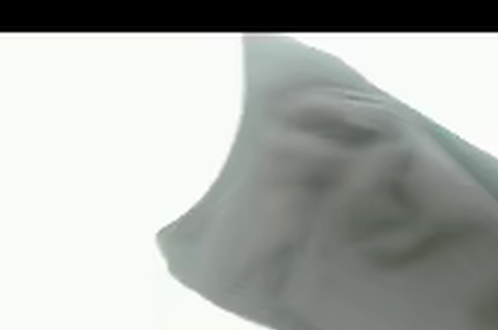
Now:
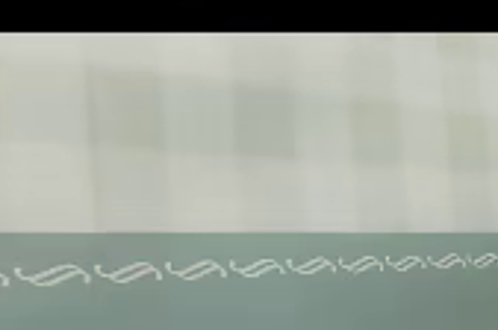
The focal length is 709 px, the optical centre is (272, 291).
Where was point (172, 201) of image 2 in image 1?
[188, 313]
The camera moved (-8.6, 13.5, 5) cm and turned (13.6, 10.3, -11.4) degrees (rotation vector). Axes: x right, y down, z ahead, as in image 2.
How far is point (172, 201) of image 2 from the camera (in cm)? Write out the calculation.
Same point in image 1: (188, 313)
Lens distortion: small
With the camera's turn undone = (188, 313) rotated by (-13.6, -10.3, 11.4) degrees = (29, 458)
Shift in y = 458 - 201 = 257 px
Pixels from centre = 458 - 291 = 167 px
Depth = (focal length * move down - pixels from centre * move ahead) / shift = (709 * 13.5 - 167 * 5) / 257 = (9571.5 - 835) / 257 = 8736.5 / 257 = 34.0 cm
